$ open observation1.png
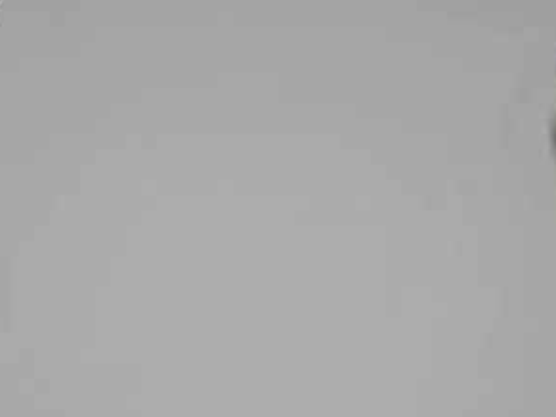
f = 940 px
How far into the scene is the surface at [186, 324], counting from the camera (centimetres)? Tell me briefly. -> The depth of the surface at [186, 324] is 44.6 cm.
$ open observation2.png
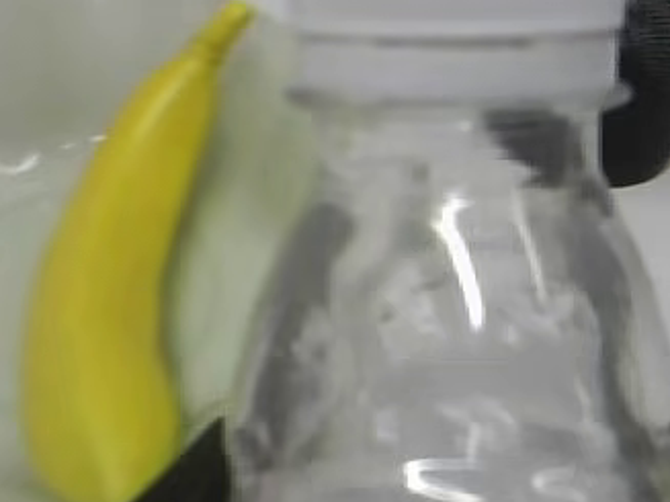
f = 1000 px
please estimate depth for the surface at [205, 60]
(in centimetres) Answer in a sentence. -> The range from the camera to the surface at [205, 60] is 34.2 cm.
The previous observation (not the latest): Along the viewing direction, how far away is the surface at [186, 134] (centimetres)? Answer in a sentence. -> The surface at [186, 134] appears at a camera distance of 54.5 cm.
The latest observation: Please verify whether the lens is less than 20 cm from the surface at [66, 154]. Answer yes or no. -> no
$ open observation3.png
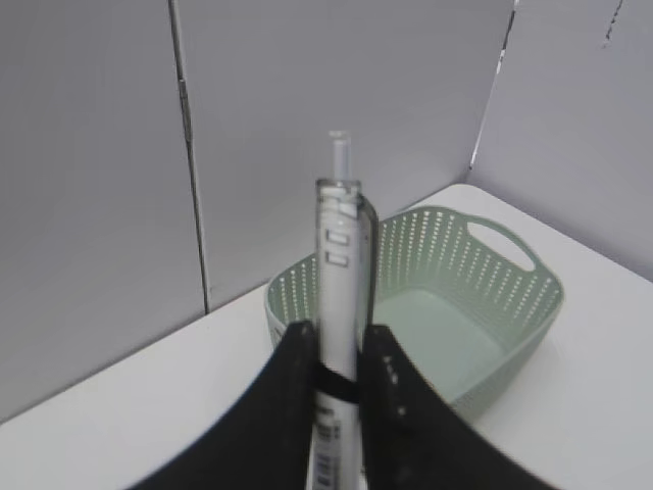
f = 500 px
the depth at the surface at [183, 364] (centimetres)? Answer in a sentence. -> The camera is separated from the surface at [183, 364] by 41.4 cm.
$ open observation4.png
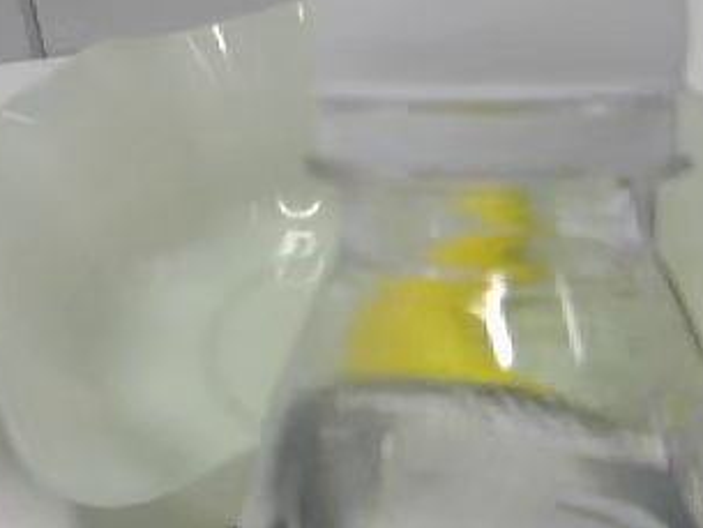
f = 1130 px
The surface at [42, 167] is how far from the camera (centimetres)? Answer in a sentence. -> The z-distance from the camera to the surface at [42, 167] is 31.4 cm.
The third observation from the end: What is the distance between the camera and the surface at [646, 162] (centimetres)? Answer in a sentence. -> The surface at [646, 162] has a depth from the camera of 37.5 cm.
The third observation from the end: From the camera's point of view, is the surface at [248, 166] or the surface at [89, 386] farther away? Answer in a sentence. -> For the surface at [89, 386] versus the surface at [248, 166], the deeper object is the surface at [248, 166].
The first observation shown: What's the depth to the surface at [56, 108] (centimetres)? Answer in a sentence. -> Relative to the camera, the surface at [56, 108] sits at a depth of 56.4 cm.
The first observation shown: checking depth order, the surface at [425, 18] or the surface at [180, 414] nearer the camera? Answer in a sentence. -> In the depth comparison of the surface at [425, 18] and the surface at [180, 414], the closer one is the surface at [180, 414].
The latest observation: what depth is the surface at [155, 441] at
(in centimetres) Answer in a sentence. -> The estimated depth of the surface at [155, 441] from the camera is 27.2 cm.
